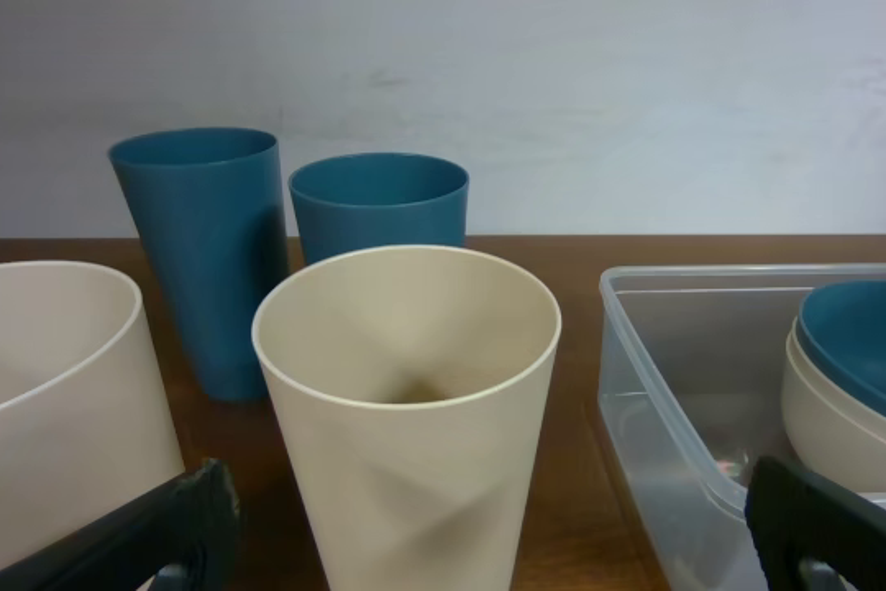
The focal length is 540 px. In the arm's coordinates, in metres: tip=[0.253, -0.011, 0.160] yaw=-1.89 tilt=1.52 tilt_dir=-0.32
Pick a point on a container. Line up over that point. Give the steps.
Container: at (699, 319)
Where the gripper would land: below the picture
Error right in the picture ≈ 0.139 m
Error up in the picture ≈ 0.240 m
Picture right, in the arm's axes = (cos(yaw), sin(yaw)) = (cos(-1.89), sin(-1.89)) = (-0.314, -0.949)
Picture up, in the arm's axes = (-sin(yaw), cos(yaw)) = (0.949, -0.314)
Move = error right * picture right + error up * picture up = 0.139 * (-0.314, -0.949) + 0.240 * (0.949, -0.314) = (0.184, -0.207) m
New position = tip + move = (0.253, -0.011) + (0.184, -0.207) = (0.437, -0.218) m
Length of the move = sqrt(0.184^2 + (-0.207)^2) = 0.277 m
Lined up already (within 0.02 m)? 0.277 >= 0.02, so no
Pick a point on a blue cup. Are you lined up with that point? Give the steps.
Blue cup: at (199, 179)
Where the gripper would land: below the picture
Error right in the picture ≈ -0.159 m
Error up in the picture ≈ 0.207 m
Picture right, in the arm's axes = (cos(yaw), sin(yaw)) = (cos(-1.89), sin(-1.89)) = (-0.314, -0.949)
Picture up, in the arm's axes = (-sin(yaw), cos(yaw)) = (0.949, -0.314)
Move = error right * picture right + error up * picture up = -0.159 * (-0.314, -0.949) + 0.207 * (0.949, -0.314) = (0.246, 0.086) m
New position = tip + move = (0.253, -0.011) + (0.246, 0.086) = (0.499, 0.075) m
Length of the move = sqrt(0.246^2 + 0.086^2) = 0.261 m
Lined up (within 0.02 m)? 0.261 >= 0.02, so no
